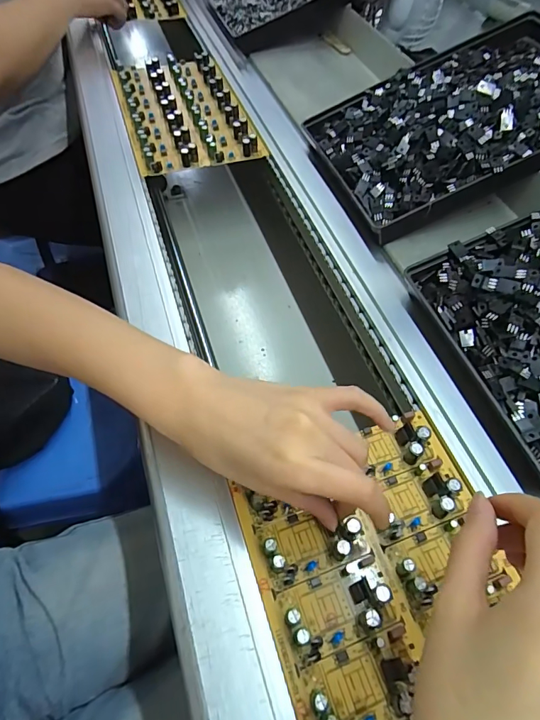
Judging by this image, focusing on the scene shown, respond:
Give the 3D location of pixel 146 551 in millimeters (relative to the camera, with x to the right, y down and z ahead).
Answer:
(-113, 178, 416)

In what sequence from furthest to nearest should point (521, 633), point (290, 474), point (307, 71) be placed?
point (307, 71) > point (290, 474) > point (521, 633)

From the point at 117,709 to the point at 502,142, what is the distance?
60.5cm

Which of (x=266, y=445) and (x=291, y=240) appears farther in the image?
(x=291, y=240)

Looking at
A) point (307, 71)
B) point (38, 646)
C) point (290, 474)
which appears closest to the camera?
point (290, 474)

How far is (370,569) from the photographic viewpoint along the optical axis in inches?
10.19

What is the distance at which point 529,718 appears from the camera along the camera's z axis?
121 millimetres

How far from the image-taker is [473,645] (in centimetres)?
14.0

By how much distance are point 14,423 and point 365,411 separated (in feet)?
1.675

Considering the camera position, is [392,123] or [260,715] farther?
[392,123]

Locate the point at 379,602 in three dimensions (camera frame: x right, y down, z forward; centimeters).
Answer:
(6.1, 13.3, 23.6)

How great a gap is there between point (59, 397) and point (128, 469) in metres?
0.150

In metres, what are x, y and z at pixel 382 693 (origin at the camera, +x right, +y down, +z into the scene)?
(0.061, 0.175, 0.227)

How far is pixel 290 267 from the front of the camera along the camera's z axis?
0.696 m

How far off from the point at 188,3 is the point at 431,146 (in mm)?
607

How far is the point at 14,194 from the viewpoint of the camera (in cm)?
77.6

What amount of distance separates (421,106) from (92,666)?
2.009 feet

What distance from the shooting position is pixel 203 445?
244 millimetres

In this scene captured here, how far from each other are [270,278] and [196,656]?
0.390 metres

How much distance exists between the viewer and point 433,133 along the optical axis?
39.5 centimetres

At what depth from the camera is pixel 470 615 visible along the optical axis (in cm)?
14.8

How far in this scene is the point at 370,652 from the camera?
23.6 centimetres

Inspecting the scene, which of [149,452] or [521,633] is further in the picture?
[149,452]
